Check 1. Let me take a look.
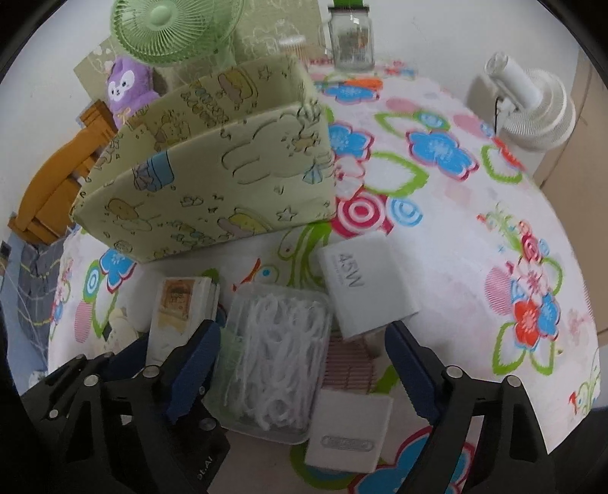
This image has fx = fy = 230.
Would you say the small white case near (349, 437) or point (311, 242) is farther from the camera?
Point (311, 242).
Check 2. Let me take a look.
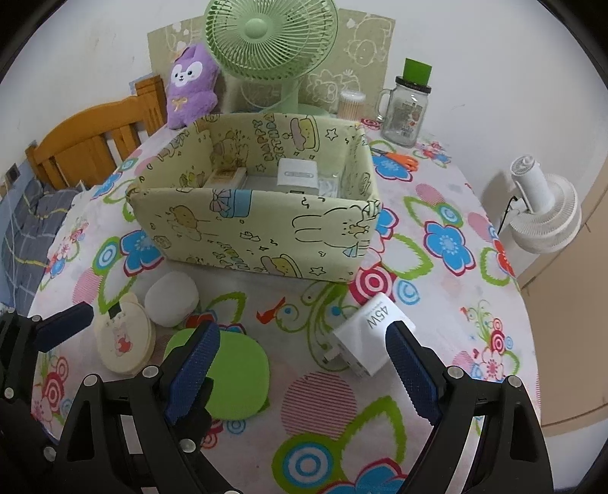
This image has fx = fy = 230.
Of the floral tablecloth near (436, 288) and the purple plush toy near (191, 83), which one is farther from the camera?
The purple plush toy.
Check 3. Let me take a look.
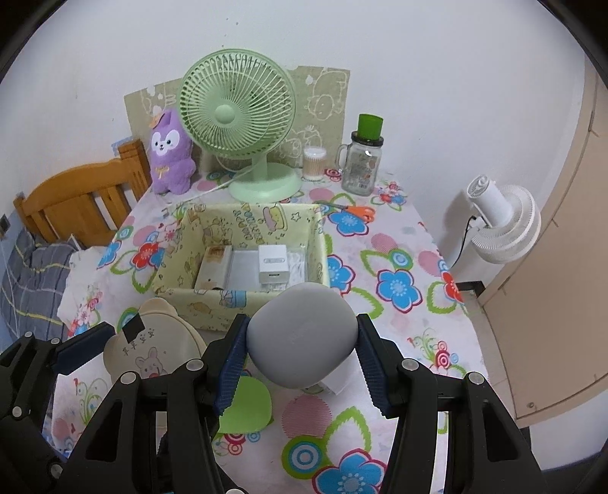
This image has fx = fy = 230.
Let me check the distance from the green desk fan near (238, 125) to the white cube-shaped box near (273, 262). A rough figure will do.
Approximately 23cm.
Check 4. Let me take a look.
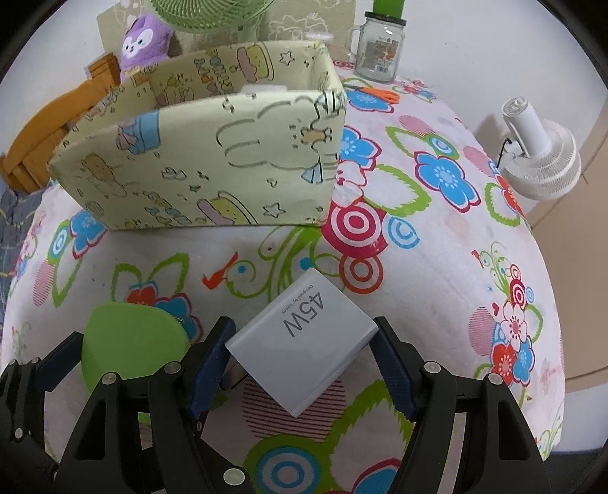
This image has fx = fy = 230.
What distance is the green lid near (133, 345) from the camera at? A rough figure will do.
Approximately 10cm.
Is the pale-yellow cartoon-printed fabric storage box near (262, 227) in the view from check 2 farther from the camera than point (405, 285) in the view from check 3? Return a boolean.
False
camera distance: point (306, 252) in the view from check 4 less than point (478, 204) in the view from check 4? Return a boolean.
True
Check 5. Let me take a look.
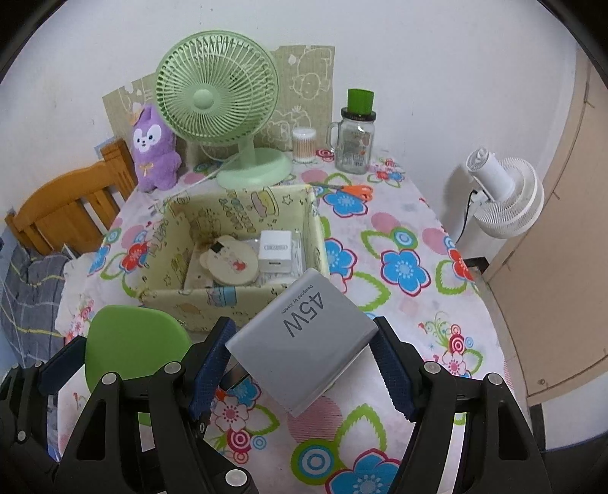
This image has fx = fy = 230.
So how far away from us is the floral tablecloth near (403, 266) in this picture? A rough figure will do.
Approximately 33cm.
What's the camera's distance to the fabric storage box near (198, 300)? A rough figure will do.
Approximately 20cm.
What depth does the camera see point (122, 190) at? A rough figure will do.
Approximately 52cm.
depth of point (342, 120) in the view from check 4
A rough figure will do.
Approximately 9cm.
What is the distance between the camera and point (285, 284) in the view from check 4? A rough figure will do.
Approximately 15cm.
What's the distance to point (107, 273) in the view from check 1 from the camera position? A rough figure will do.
Approximately 21cm.
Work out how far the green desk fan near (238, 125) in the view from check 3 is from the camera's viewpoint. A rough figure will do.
Approximately 33cm.
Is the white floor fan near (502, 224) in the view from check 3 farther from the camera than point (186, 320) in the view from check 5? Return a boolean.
True
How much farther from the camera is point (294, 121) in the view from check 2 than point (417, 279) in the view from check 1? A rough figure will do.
8cm.
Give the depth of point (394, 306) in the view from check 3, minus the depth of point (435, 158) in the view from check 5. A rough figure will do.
-28cm.
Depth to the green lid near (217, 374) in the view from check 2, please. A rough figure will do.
Approximately 16cm.
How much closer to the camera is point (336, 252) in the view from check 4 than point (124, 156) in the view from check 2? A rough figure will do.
40cm.
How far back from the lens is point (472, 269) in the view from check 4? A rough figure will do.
Approximately 15cm.
